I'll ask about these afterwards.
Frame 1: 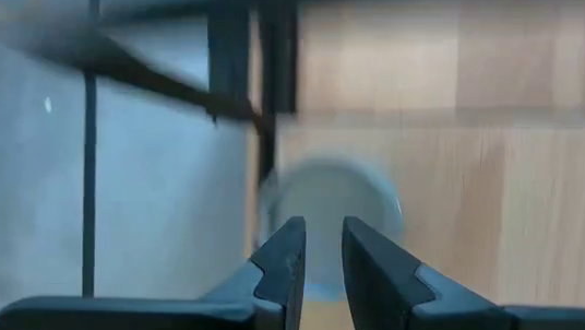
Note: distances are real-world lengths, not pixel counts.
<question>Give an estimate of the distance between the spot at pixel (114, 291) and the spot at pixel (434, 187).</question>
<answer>The spot at pixel (114, 291) and the spot at pixel (434, 187) are 1.66 meters apart.</answer>
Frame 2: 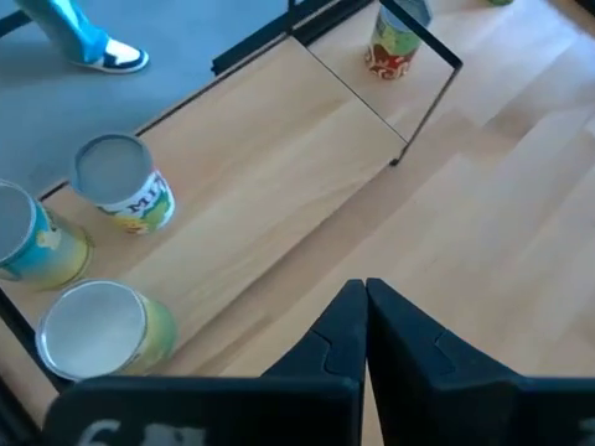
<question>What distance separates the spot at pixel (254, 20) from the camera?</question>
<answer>The distance between the lens and the spot at pixel (254, 20) is 1.62 meters.</answer>
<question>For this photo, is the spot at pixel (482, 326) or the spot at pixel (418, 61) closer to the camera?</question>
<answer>In the comparison between the spot at pixel (482, 326) and the spot at pixel (418, 61), the closer to the camera is the spot at pixel (482, 326).</answer>
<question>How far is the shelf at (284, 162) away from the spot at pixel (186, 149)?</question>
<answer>Going straight from the shelf at (284, 162) to the spot at pixel (186, 149) covers 0.10 meters.</answer>
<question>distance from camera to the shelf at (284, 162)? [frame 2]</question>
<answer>The distance from the camera to the shelf at (284, 162) is 0.44 meters.</answer>
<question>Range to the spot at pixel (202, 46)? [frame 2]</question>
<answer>The distance from the camera to the spot at pixel (202, 46) is 1.56 meters.</answer>
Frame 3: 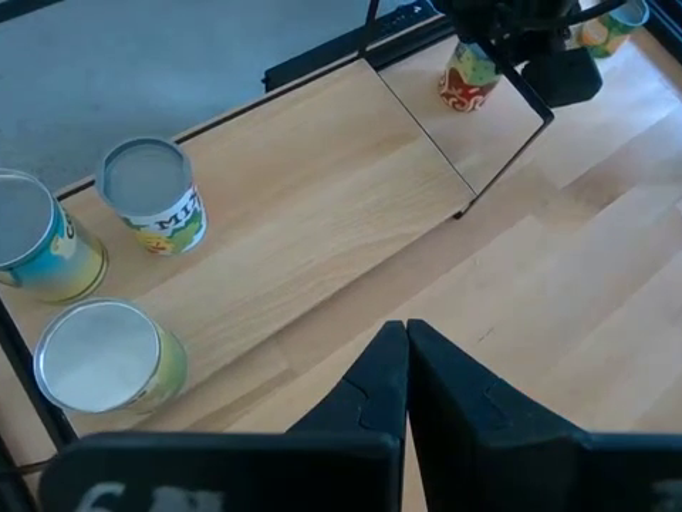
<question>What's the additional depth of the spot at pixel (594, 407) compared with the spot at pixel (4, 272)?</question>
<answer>Seen from the camera, the spot at pixel (594, 407) lies further off than the spot at pixel (4, 272) by about 0.16 meters.</answer>
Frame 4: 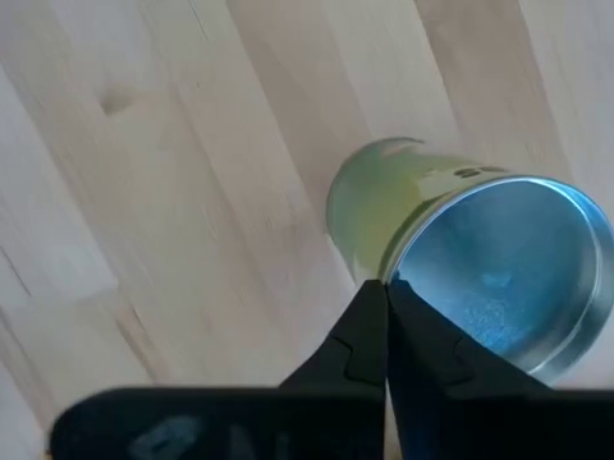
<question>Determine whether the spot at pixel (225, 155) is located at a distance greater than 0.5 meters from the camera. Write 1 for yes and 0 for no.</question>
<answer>0</answer>
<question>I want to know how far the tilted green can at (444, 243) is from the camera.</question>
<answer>The distance between the lens and the tilted green can at (444, 243) is 0.13 meters.</answer>
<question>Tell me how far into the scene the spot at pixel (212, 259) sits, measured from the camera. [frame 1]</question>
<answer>The distance between the lens and the spot at pixel (212, 259) is 1.31 meters.</answer>
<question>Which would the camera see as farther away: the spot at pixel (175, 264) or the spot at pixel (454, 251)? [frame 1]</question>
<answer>When the spot at pixel (175, 264) and the spot at pixel (454, 251) are compared by camera distance, the farther is the spot at pixel (175, 264).</answer>
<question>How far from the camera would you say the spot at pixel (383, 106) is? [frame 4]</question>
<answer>The camera is separated from the spot at pixel (383, 106) by 0.23 meters.</answer>
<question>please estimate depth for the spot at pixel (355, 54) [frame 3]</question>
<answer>Along the camera's viewing axis, the spot at pixel (355, 54) is 0.50 meters out.</answer>
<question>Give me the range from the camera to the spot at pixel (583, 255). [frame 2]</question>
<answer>Seen from the camera, the spot at pixel (583, 255) lies at a depth of 0.47 meters.</answer>
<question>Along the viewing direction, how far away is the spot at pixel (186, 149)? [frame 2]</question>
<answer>The camera is separated from the spot at pixel (186, 149) by 0.43 meters.</answer>
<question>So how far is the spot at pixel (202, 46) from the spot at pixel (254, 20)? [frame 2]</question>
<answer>Measured point to point, the spot at pixel (202, 46) and the spot at pixel (254, 20) are 0.24 meters apart.</answer>
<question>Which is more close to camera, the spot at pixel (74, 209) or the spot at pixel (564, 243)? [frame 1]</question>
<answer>Between the spot at pixel (74, 209) and the spot at pixel (564, 243), the lens is nearest to the spot at pixel (564, 243).</answer>
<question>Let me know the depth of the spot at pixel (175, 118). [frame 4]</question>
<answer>The z-distance from the camera to the spot at pixel (175, 118) is 0.25 meters.</answer>
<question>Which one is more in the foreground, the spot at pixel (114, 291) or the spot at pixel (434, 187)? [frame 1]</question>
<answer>The spot at pixel (114, 291) and the spot at pixel (434, 187) differ in depth, and the closer of them is the spot at pixel (434, 187).</answer>
